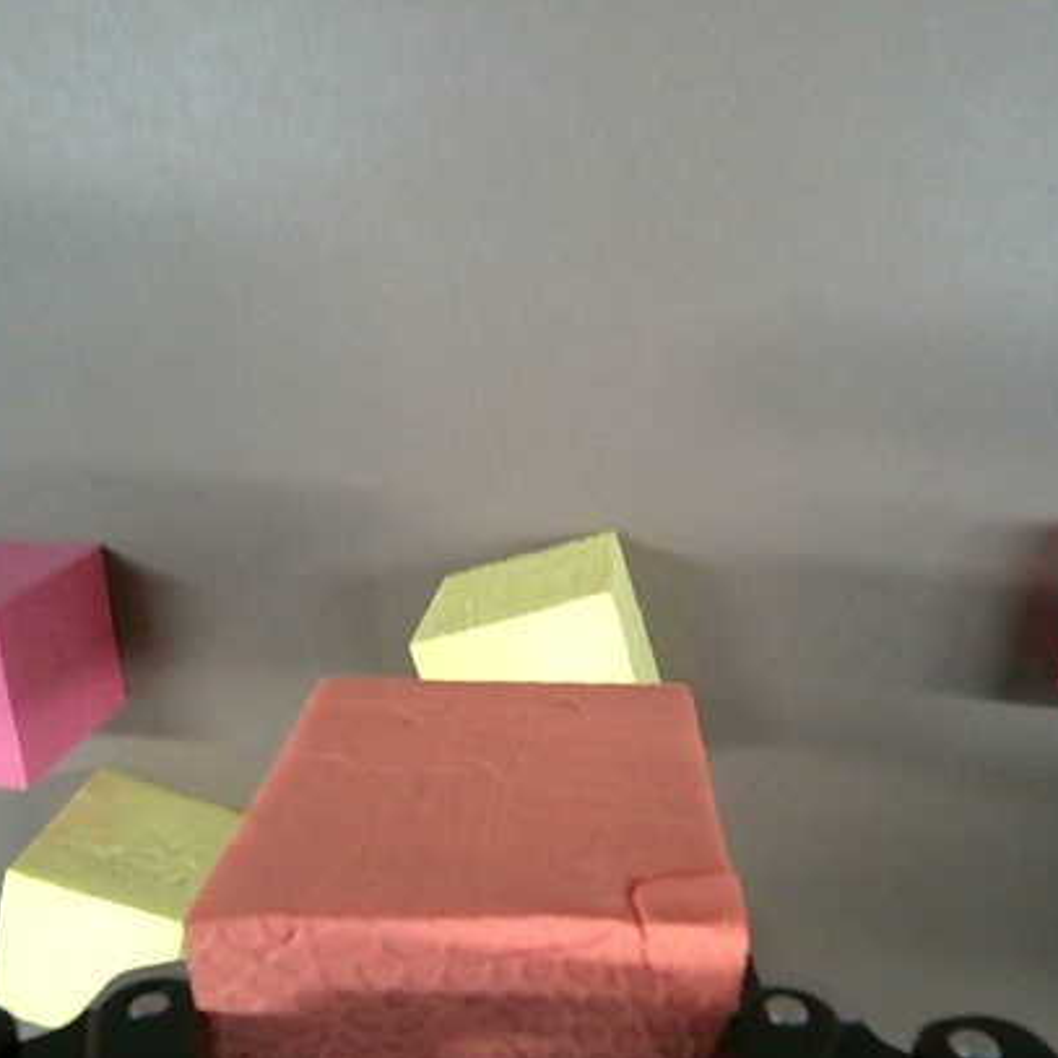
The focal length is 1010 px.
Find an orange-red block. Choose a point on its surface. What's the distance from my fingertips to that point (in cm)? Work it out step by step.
Where the fingertips would meet: at (493, 945), depth ≈ 16.4 cm
Orange-red block: at (464, 931), depth ≈ 10.4 cm
Ahead = object depth − fingertip depth = 10.4 − 16.4 = -6.0 cm
Right of the fingertips ≈ 0.1 cm
Down from the fingertips ≈ -2.4 cm
Straight-line distance = √(ahead² + right² + down²) = √((-6.0)² + 0.1² + (-2.4)²) = 6.5 cm
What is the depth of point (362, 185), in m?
0.298
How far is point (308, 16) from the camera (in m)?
0.284
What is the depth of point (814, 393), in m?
0.308
